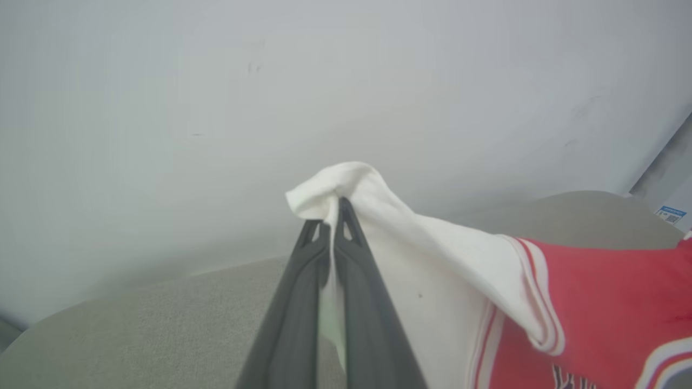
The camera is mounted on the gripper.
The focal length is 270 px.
Would you say the point at 575,82 sits under 45 inches away from the camera?
A: Yes B: No
A
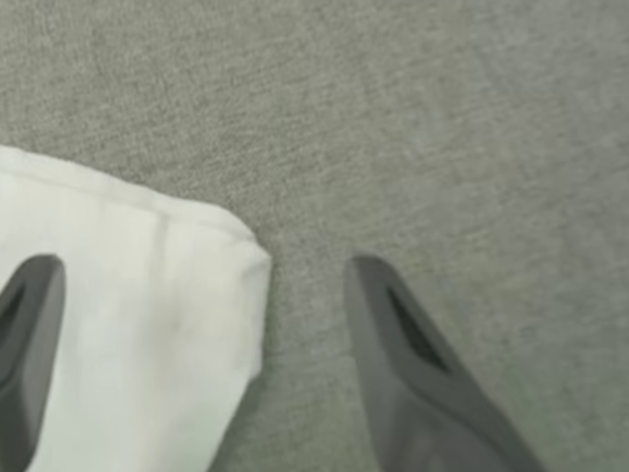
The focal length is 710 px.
Would you say the point at 264,356 sits under 9 inches away from the camera?
A: Yes B: No
A
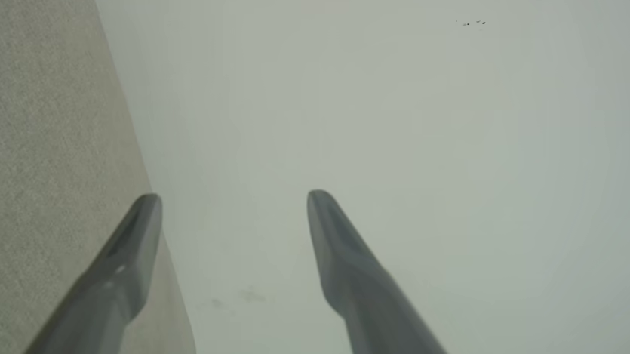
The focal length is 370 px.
Would you say the point at 329,324 sits under 100 inches away from the camera?
A: Yes B: No
A
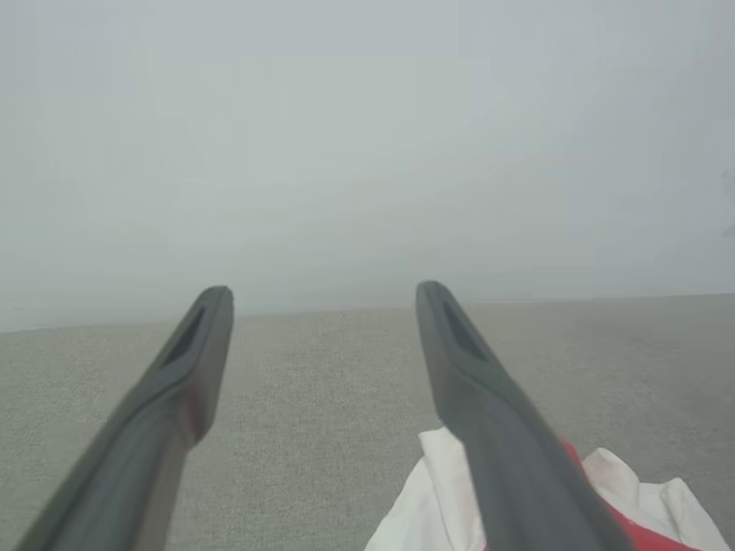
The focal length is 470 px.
Would you say the point at 163,467 sits under 1.7 inches away from the camera?
A: Yes B: No
B
